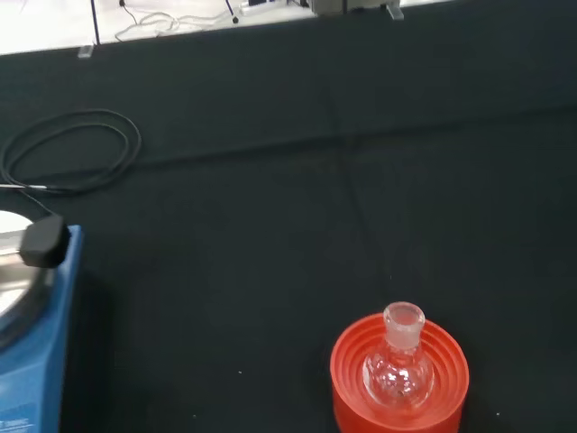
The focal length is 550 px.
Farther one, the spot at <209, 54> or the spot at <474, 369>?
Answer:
the spot at <209, 54>
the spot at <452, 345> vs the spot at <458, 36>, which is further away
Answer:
the spot at <458, 36>
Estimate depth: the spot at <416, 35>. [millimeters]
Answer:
840 mm
